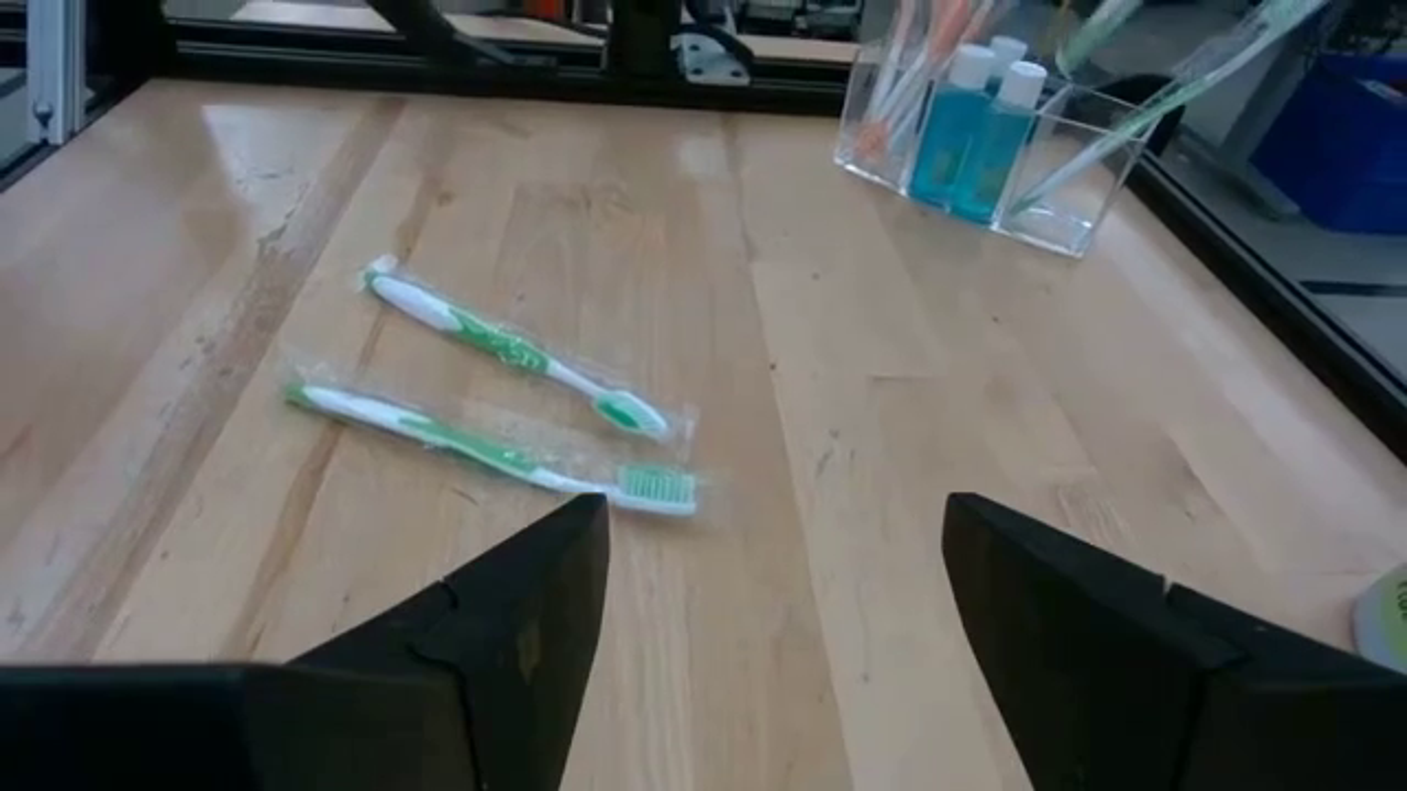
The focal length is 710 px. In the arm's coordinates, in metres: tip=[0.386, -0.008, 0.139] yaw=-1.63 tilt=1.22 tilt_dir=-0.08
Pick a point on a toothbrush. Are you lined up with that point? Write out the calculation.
Toothbrush: pixel (618, 405)
Where the gripper would land if it went straight down: below the picture
Offset right in the picture ≈ -0.041 m
Offset up in the picture ≈ 0.155 m
Picture right, in the arm's axes = (cos(yaw), sin(yaw)) = (cos(-1.63), sin(-1.63)) = (-0.059, -0.998)
Picture up, in the arm's axes = (-sin(yaw), cos(yaw)) = (0.998, -0.059)
Move = offset right × picture right + offset up × picture up = -0.041 × (-0.059, -0.998) + 0.155 × (0.998, -0.059) = (0.157, 0.032) m
Target = tip + move = (0.386, -0.008) + (0.157, 0.032) = (0.543, 0.024) m
Distance to move = √(0.157² + 0.032²) = 0.160 m
Lined up (within 0.02 m)? 0.160 ≥ 0.02, so no
